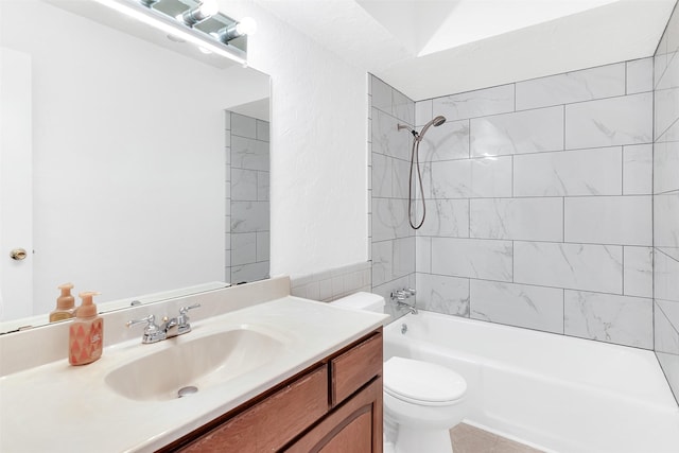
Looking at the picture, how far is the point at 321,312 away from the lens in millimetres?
1296

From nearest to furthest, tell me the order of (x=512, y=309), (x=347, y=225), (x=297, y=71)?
(x=297, y=71)
(x=347, y=225)
(x=512, y=309)

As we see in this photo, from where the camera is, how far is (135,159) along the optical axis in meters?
1.08

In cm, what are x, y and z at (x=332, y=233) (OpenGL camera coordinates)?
(-4, -4, -191)

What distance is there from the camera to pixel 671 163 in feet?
5.15

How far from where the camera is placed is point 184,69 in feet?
3.99

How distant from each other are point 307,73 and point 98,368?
1.52 meters

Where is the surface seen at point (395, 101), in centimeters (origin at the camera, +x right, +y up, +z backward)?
(41, 93, -250)

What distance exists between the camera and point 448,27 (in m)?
1.88

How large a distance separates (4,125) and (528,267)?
2.68 metres

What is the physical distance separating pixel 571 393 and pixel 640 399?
26 centimetres

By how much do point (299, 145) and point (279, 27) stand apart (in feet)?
1.80

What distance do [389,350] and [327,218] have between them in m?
0.98

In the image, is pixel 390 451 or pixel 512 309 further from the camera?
pixel 512 309

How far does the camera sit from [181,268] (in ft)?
3.98

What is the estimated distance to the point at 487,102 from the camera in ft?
8.08

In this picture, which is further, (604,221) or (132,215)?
(604,221)

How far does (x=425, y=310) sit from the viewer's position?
109 inches

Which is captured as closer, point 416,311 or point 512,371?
point 512,371

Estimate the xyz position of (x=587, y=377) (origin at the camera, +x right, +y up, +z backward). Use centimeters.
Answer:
(150, -91, -203)

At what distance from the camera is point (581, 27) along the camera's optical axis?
65.2 inches

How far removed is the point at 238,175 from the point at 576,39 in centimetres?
189

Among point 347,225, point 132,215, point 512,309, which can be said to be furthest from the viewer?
point 512,309
